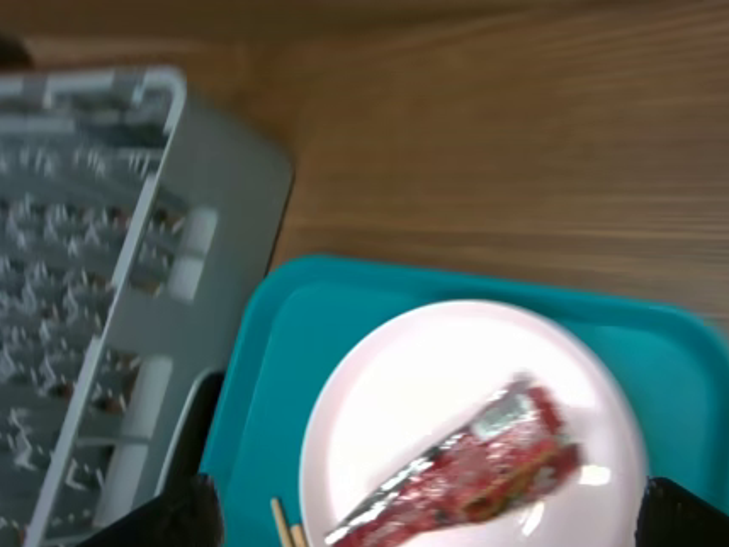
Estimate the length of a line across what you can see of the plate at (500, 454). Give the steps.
Real size ≈ 18.4 cm
Edges: (301, 456), (642, 454)
Size in pixels = √((642 - 301)² + (456 - 454)²) = 341 px
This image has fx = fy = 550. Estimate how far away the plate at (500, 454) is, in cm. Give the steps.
Distance = focal length × real size / size in pixels = 550 × 18.4 / 341 = 29.7 cm
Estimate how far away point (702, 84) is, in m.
0.31
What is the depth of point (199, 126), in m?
0.32
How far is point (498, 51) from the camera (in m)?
0.37
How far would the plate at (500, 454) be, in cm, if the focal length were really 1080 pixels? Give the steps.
Distance = focal length × real size / size in pixels = 1080 × 18.4 / 341 = 58.3 cm
